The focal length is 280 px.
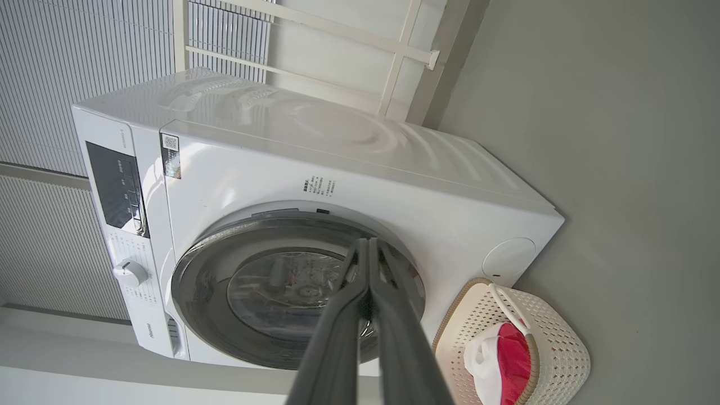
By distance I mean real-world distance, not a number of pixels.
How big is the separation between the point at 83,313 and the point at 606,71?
298.6 centimetres

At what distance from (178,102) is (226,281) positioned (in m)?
0.34

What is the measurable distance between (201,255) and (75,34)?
1456 millimetres

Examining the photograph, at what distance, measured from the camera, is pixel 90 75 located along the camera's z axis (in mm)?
1199

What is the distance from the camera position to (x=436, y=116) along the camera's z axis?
1.21 meters

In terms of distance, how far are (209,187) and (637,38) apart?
766mm

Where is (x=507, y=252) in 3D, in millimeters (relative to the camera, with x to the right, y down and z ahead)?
(294, 53, 553)

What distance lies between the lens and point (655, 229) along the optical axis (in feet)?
1.28

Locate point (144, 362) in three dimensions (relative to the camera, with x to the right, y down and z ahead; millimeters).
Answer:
(-1404, 891, 1762)

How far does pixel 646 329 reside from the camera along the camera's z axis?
37.8 cm

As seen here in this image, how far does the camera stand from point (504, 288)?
1.635 ft

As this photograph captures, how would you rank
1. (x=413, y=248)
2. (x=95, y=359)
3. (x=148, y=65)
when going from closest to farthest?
1. (x=413, y=248)
2. (x=148, y=65)
3. (x=95, y=359)

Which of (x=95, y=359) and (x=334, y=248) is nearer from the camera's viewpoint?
(x=334, y=248)

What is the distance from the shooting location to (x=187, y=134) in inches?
15.57

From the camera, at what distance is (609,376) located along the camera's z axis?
1.363 feet

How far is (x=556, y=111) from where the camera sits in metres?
0.61

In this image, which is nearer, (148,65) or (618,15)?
(618,15)

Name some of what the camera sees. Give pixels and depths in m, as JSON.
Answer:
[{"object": "door", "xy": [197, 292], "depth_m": 0.518}]
